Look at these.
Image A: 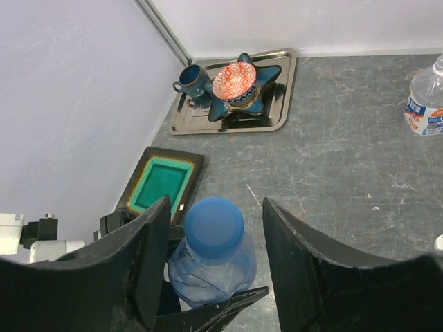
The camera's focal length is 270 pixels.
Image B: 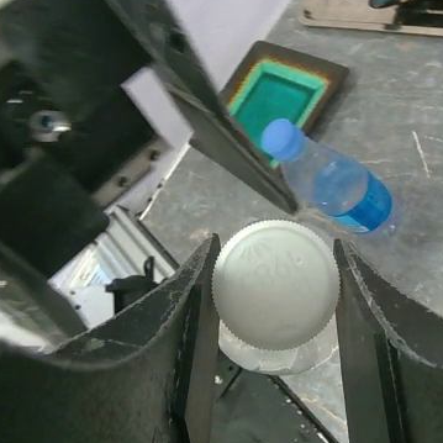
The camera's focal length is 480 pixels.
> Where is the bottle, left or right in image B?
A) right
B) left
A
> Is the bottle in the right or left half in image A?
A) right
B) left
A
